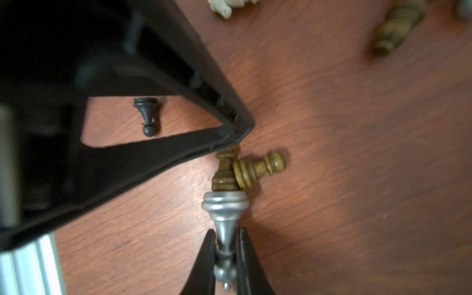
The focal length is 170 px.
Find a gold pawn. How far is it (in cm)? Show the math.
Pixel: (248, 171)
Edges: (235, 177), (285, 161)
Size in the image = √((285 - 235)² + (177 - 161)²) = 52 px
True size ≈ 2.8 cm
Depth = focal length × true size / size in the image = 170 × 2.8 / 52 = 9.2 cm
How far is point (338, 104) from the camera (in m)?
0.088
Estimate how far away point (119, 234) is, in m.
0.117
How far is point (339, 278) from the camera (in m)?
0.085
